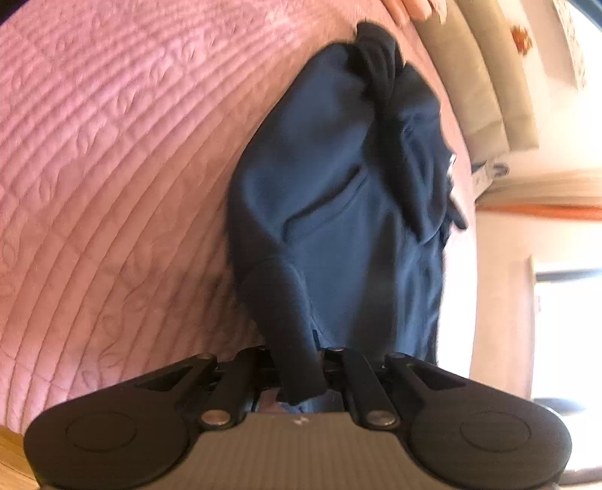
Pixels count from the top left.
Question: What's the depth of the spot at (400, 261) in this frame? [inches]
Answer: The spot at (400, 261) sits about 13.4 in away.

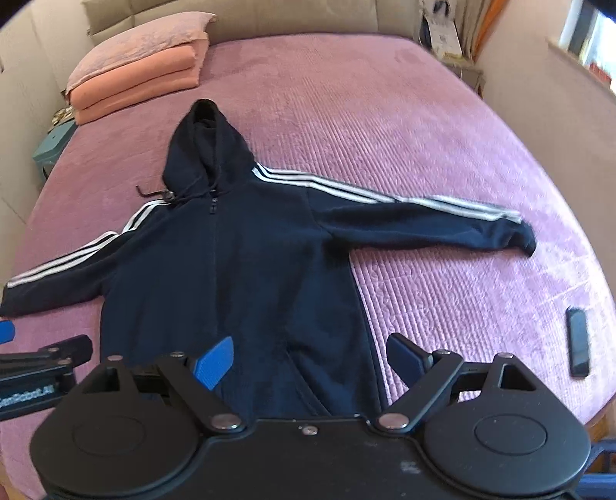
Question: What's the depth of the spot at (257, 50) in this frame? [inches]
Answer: The spot at (257, 50) sits about 41.6 in away.

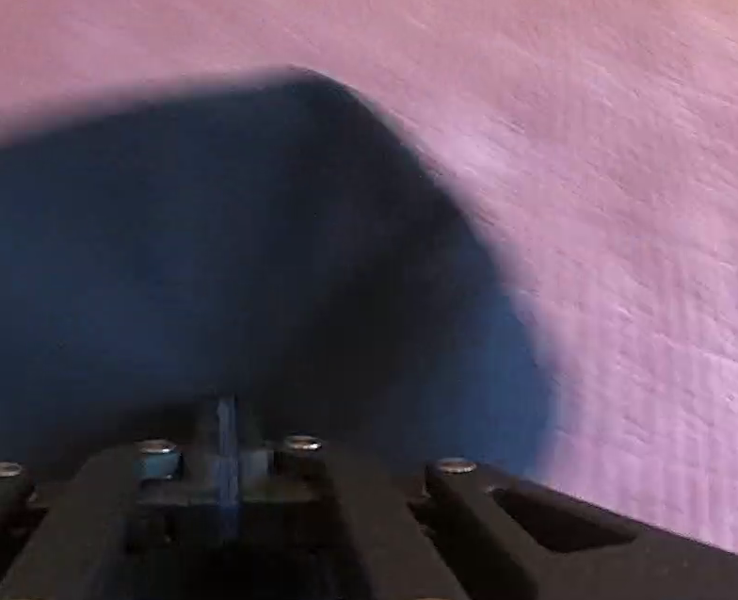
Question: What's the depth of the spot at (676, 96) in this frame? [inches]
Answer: The spot at (676, 96) sits about 16.1 in away.

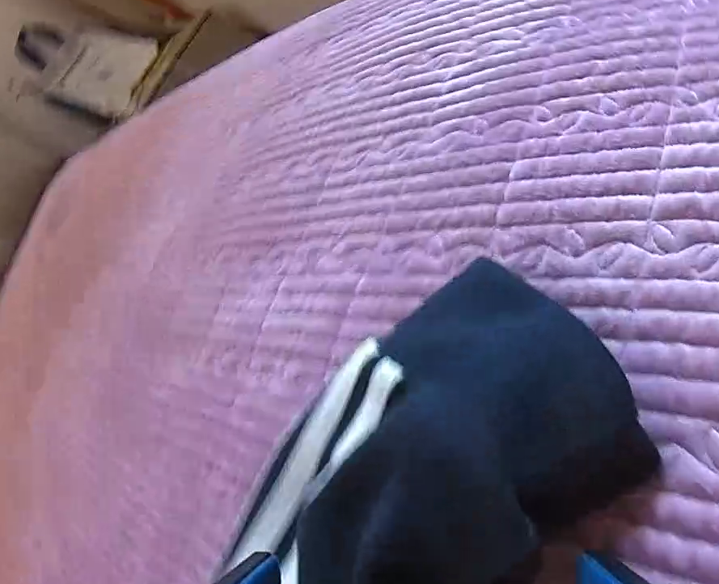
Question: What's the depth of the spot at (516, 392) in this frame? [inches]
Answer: The spot at (516, 392) sits about 6.3 in away.

